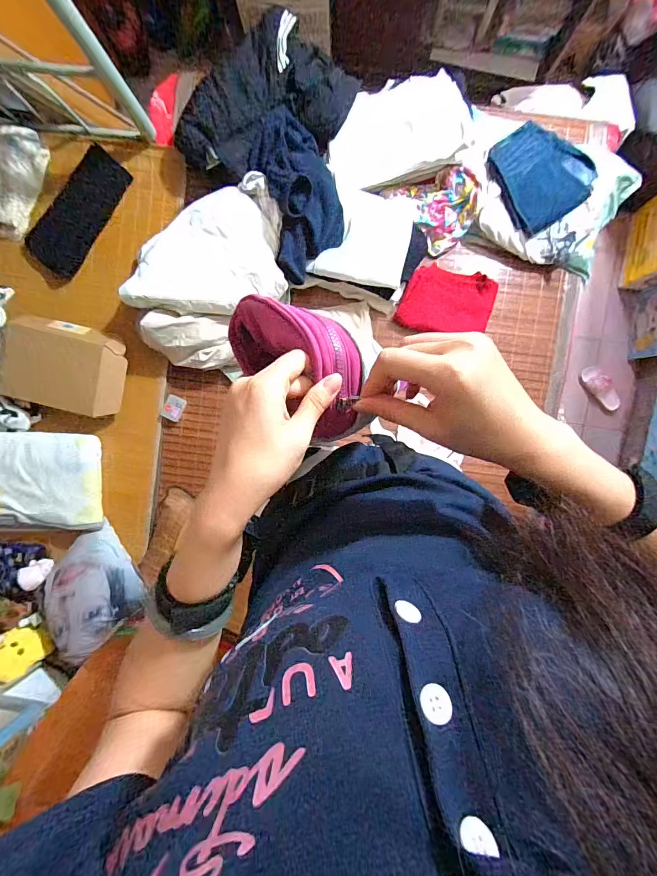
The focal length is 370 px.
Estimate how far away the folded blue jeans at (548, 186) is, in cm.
116.0
